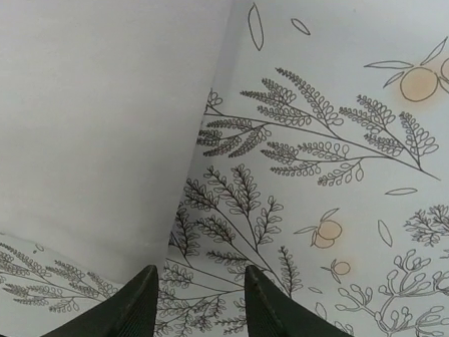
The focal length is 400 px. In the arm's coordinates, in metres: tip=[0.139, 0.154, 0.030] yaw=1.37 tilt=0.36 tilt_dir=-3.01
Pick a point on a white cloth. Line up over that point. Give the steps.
White cloth: pixel (55, 93)
Going straight down, the gripper lands at: (206, 244)
Offset right in the picture: about -0.054 m
Offset up in the picture: about 0.061 m
Picture right, in the arm's axes = (cos(yaw), sin(yaw)) = (cos(1.37), sin(1.37)) = (0.199, 0.980)
Picture up, in the arm's axes = (-sin(yaw), cos(yaw)) = (-0.980, 0.199)
Move = offset right * picture right + offset up * picture up = -0.054 * (0.199, 0.980) + 0.061 * (-0.980, 0.199) = (-0.071, -0.041) m
Target = tip + move = (0.139, 0.154) + (-0.071, -0.041) = (0.068, 0.113) m
Distance to move = sqrt((-0.071)^2 + (-0.041)^2) = 0.082 m
Already lined up (within 0.02 m)? 0.082 >= 0.02, so no
